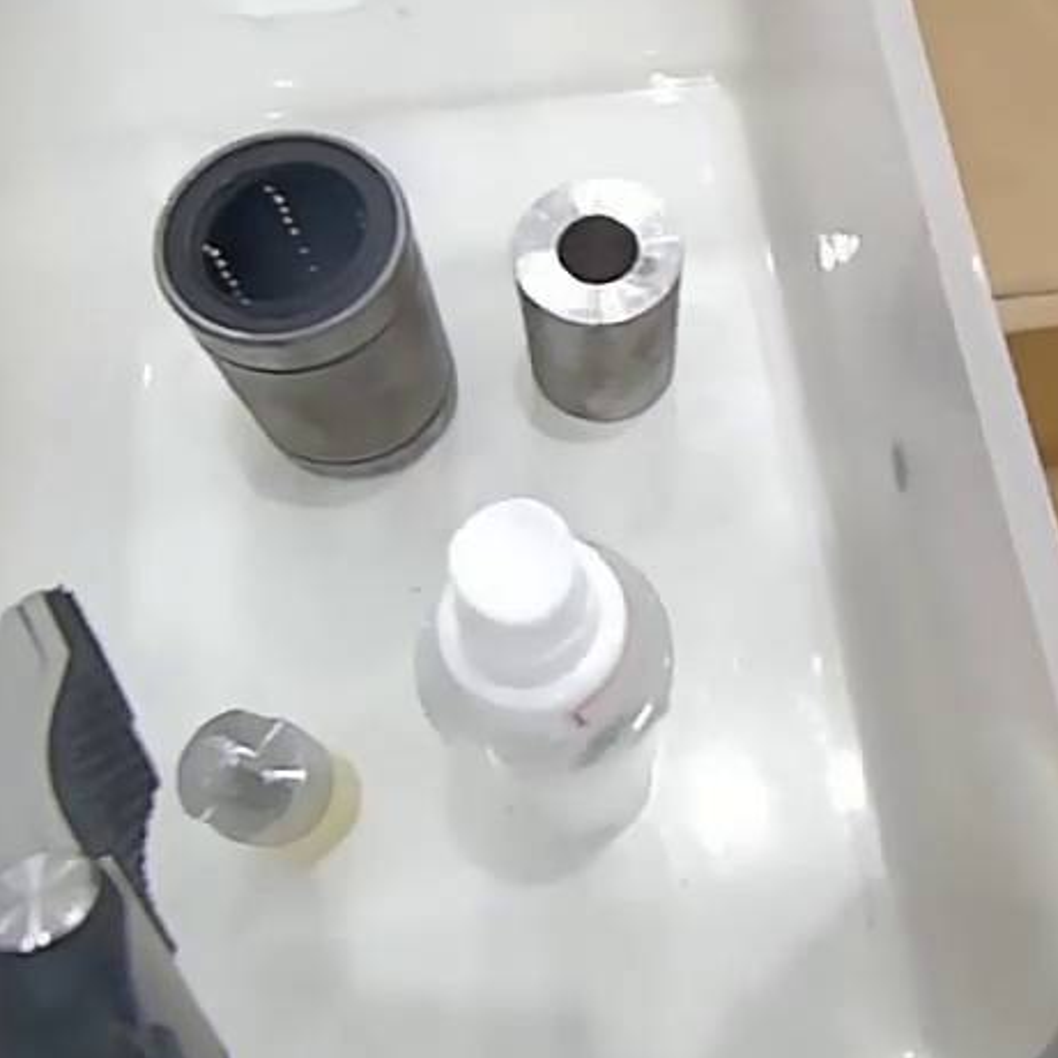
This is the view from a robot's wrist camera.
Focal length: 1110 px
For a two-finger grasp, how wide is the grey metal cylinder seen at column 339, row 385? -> 47 mm
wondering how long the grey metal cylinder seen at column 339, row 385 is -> 81 mm
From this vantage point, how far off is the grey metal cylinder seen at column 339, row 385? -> 242 mm
